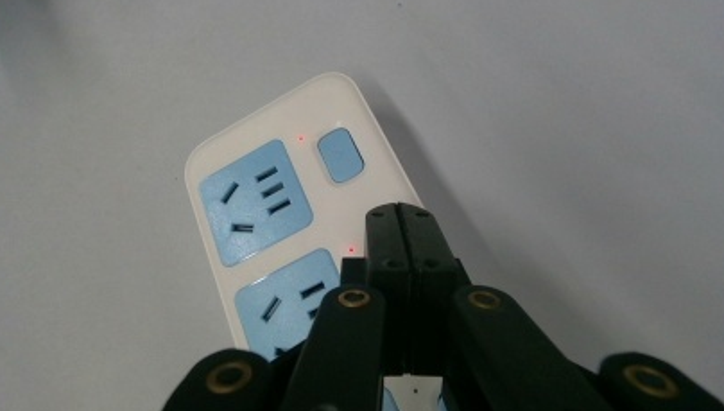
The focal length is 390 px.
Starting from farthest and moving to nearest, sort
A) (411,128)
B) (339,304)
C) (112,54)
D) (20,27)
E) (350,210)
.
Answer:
1. (20,27)
2. (112,54)
3. (411,128)
4. (350,210)
5. (339,304)

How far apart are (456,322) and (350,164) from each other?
68 millimetres

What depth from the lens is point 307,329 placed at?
11.2cm

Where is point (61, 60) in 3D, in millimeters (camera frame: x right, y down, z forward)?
(-171, -83, 217)

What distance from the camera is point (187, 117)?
0.600ft

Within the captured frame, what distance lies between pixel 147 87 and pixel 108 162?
0.042m

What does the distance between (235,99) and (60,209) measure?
0.104 m

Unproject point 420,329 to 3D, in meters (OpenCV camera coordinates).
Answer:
(0.011, 0.024, 0.074)

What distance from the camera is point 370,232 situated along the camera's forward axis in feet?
0.282

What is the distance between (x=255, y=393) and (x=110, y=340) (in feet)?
0.482

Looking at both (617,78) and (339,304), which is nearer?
(339,304)

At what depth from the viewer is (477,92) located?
0.489 ft

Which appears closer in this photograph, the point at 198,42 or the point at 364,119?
the point at 364,119

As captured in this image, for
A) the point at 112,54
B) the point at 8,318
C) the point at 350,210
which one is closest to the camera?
the point at 350,210

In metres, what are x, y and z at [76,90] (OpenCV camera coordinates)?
(-0.155, -0.062, 0.208)

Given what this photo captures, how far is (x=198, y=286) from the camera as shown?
158mm

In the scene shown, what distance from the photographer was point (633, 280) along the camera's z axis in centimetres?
12.0

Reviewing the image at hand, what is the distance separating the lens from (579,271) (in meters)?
0.125

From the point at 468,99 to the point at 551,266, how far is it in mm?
67

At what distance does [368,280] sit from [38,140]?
0.731 feet

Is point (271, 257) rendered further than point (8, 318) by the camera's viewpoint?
No

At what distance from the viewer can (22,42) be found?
0.758 ft

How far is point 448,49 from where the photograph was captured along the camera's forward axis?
6.18 inches
